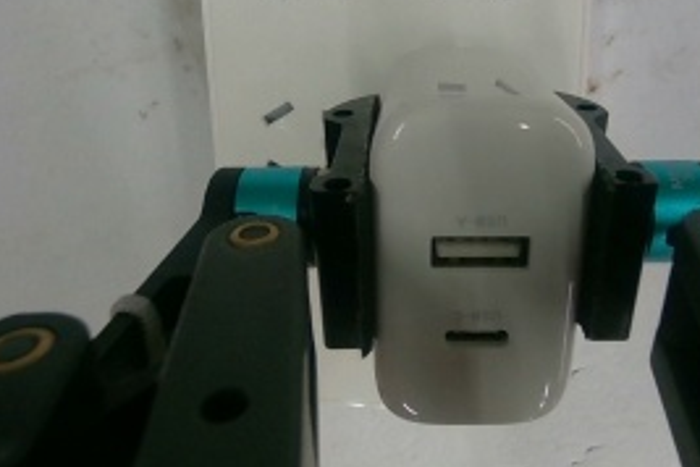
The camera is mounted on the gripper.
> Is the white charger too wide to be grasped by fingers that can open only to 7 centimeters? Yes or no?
no
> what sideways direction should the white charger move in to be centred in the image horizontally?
left
